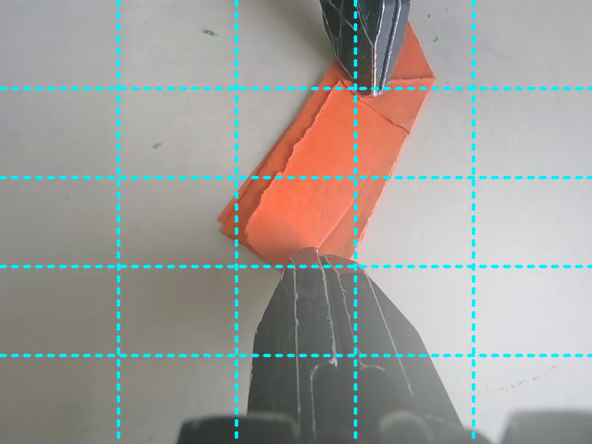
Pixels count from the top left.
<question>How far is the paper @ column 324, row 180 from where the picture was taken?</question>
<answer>12.3cm</answer>
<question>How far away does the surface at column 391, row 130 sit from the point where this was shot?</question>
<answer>14.0cm</answer>
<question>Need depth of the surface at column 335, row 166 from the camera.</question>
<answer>12.6cm</answer>
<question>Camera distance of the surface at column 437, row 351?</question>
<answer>11.5cm</answer>
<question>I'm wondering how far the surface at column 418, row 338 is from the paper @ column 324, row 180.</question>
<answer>6.8cm</answer>
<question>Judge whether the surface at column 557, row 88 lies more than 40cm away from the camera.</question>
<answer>nope</answer>
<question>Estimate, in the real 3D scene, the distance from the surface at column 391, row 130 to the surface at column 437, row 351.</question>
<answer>8.1cm</answer>
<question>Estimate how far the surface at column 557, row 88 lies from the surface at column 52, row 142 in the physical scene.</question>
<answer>22.1cm</answer>
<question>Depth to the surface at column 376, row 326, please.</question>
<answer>6.7cm</answer>
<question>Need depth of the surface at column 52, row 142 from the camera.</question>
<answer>10.0cm</answer>
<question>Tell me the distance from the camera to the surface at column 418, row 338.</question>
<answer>6.6cm</answer>
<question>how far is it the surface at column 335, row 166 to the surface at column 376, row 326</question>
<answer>7.1cm</answer>
